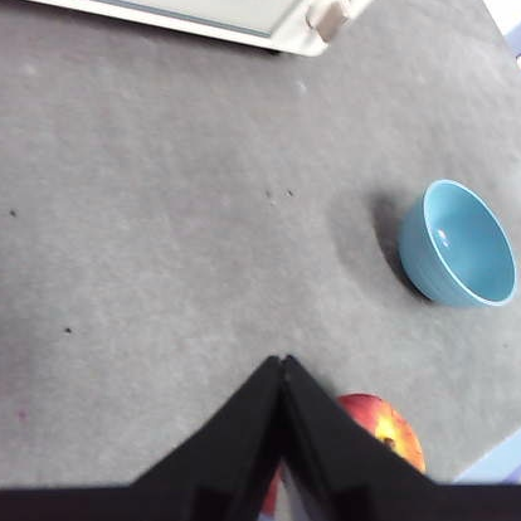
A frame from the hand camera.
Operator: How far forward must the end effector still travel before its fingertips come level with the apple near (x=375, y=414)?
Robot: 0.186 m
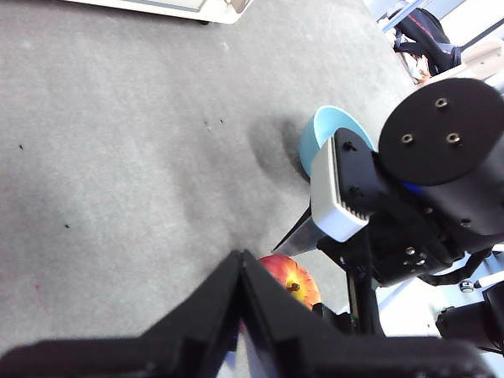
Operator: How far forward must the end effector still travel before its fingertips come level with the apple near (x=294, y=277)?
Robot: 0.165 m
